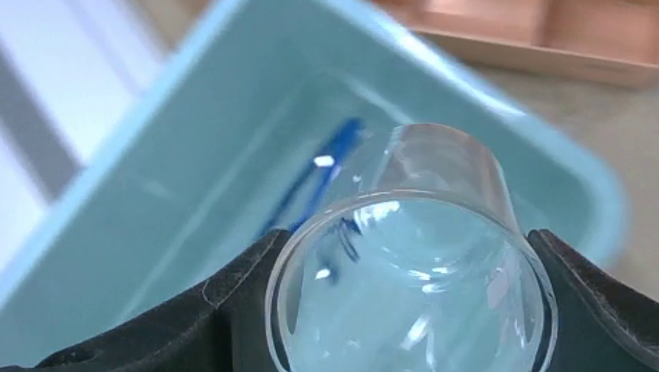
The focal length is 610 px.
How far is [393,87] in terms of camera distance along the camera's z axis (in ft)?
1.074

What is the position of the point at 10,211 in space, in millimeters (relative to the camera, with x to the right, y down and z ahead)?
(-217, 17, 449)

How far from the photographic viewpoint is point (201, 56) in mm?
292

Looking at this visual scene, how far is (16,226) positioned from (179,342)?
0.412 m

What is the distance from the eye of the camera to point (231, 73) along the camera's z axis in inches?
12.58

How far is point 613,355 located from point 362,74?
0.285 m

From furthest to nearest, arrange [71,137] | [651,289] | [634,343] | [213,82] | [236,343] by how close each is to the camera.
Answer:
[71,137]
[651,289]
[213,82]
[236,343]
[634,343]

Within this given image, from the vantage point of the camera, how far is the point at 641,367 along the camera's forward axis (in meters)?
0.065

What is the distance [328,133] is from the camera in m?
0.415

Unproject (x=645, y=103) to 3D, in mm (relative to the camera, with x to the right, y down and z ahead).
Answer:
(213, -56, 382)

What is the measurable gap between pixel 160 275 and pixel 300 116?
0.131 m

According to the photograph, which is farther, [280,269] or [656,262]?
[656,262]

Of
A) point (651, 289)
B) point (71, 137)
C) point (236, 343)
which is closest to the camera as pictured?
point (236, 343)

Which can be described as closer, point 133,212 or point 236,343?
point 236,343

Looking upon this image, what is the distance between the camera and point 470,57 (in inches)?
15.65

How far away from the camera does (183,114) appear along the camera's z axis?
0.310 metres

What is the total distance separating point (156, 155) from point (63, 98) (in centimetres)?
18.4

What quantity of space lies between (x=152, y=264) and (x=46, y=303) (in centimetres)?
6.9

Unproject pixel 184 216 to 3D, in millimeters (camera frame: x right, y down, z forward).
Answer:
(-84, 18, 375)

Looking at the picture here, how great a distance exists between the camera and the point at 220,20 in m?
0.290

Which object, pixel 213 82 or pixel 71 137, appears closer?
pixel 213 82

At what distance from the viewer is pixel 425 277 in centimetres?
14.5

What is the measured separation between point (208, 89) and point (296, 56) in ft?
0.213
